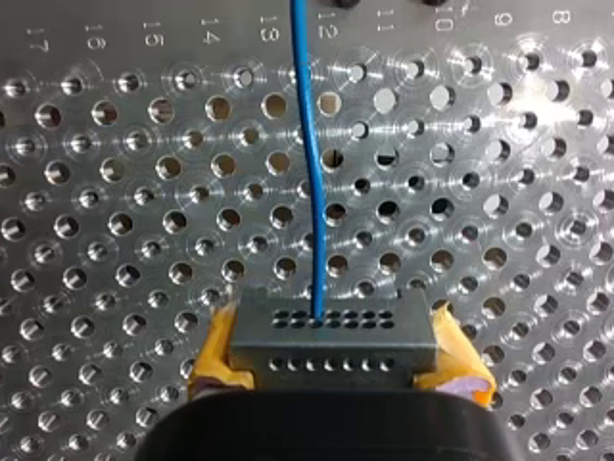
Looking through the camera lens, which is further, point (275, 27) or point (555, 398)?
point (555, 398)

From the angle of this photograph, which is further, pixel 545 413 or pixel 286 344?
pixel 545 413

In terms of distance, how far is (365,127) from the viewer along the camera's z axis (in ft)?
0.692

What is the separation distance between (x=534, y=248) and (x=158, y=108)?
0.486 ft

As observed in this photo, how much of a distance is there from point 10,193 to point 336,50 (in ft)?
0.424

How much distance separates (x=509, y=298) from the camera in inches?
8.73

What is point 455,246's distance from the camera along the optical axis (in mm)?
218

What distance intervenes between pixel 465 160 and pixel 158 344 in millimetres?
138

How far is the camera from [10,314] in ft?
0.747

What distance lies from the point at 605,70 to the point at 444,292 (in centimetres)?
9.7

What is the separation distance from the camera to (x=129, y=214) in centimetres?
21.8

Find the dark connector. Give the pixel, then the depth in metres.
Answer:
(332, 333), 0.102 metres

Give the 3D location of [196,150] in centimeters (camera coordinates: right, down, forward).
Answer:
(-4.0, -2.9, 21.2)

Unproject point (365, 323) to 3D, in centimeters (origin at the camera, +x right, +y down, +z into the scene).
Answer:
(1.1, 1.7, 10.4)

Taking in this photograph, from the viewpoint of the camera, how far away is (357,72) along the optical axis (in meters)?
0.207

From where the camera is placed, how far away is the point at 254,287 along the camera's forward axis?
0.732 ft

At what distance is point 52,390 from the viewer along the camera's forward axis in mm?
235

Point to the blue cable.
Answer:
(317, 194)
